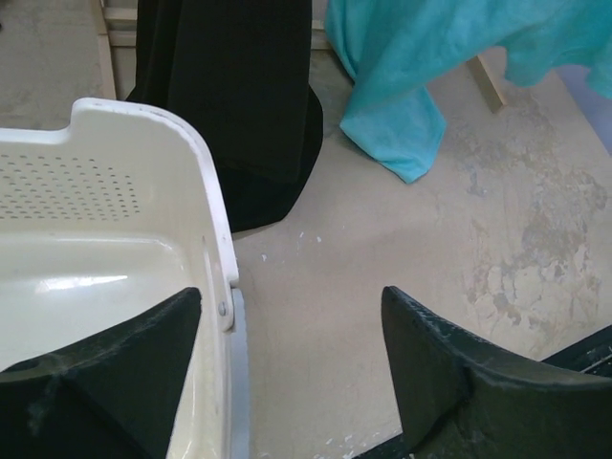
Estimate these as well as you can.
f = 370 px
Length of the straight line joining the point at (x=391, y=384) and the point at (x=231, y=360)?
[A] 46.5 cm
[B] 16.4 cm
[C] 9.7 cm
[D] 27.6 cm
D
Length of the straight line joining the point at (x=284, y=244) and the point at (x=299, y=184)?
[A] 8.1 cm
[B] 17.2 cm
A
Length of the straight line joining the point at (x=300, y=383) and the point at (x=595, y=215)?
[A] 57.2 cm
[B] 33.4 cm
A
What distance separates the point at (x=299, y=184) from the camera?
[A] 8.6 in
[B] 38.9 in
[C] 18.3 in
C
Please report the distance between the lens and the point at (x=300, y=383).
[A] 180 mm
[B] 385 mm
B
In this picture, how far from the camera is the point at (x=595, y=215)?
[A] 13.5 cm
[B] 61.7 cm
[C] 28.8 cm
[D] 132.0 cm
B
